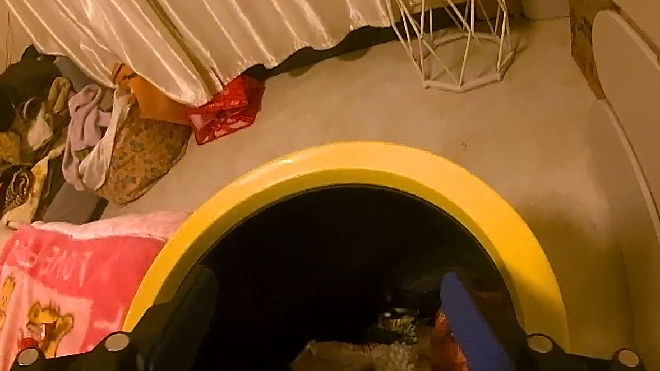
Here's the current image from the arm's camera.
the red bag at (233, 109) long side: 0.38 meters
